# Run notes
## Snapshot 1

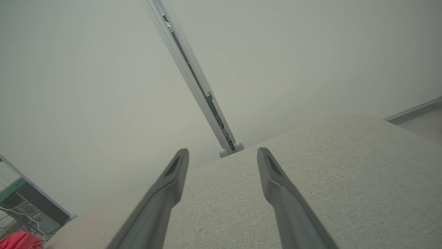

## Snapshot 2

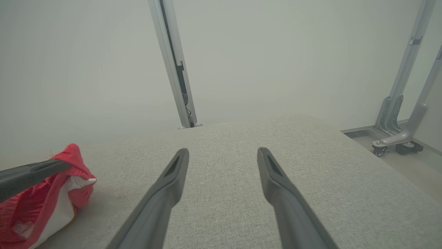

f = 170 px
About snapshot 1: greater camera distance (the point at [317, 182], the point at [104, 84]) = The point at [104, 84].
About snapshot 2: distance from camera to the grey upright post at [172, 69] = 656 mm.
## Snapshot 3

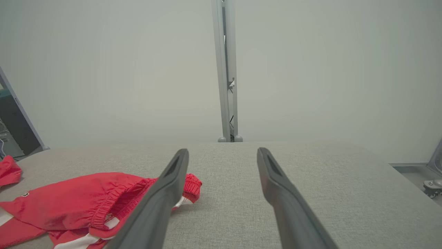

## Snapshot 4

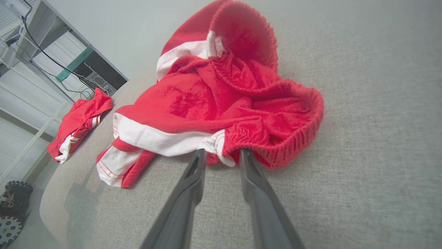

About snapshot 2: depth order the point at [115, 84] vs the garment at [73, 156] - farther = The point at [115, 84].
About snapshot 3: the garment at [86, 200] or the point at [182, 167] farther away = The garment at [86, 200].
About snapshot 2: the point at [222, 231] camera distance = 200 mm.
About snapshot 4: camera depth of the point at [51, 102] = 1875 mm.
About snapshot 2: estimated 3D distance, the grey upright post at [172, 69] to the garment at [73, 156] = 548 mm.
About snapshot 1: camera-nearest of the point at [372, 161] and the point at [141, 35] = The point at [372, 161].
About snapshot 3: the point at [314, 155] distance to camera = 409 mm.
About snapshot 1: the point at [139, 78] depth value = 656 mm.
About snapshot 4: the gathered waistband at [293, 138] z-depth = 94 mm.
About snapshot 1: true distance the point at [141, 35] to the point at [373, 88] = 921 mm.
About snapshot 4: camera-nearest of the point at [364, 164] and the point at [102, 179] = The point at [364, 164].
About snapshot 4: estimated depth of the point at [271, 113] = 129 mm.
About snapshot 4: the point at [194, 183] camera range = 77 mm.
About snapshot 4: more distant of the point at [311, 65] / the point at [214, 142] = The point at [311, 65].
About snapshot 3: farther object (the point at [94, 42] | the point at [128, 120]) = The point at [128, 120].
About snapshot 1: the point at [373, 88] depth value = 672 mm.
